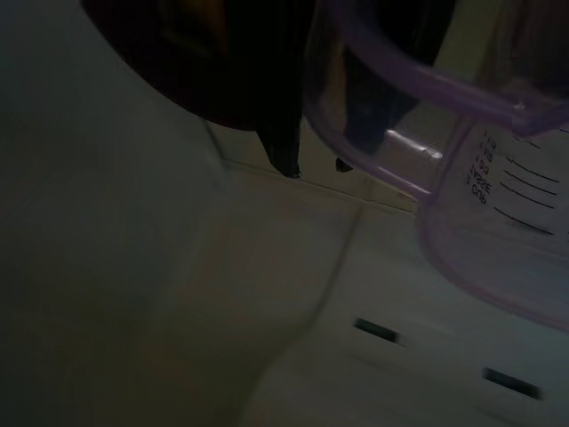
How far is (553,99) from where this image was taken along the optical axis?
153mm

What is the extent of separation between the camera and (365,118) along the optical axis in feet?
0.340

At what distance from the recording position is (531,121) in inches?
5.83

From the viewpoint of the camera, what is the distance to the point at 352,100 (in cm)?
9.5

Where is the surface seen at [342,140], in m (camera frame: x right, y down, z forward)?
(0.018, -0.026, 0.112)

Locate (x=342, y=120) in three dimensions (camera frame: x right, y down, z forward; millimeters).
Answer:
(17, -30, 104)

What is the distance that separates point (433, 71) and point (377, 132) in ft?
0.103

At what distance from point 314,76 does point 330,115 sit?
17mm

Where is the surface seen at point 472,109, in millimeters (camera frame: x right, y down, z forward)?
(46, -28, 87)

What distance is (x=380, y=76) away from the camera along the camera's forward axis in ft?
0.275

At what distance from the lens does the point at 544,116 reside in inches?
5.94

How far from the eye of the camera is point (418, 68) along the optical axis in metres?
0.078

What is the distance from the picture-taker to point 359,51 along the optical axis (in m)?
0.078

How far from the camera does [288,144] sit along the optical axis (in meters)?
0.091
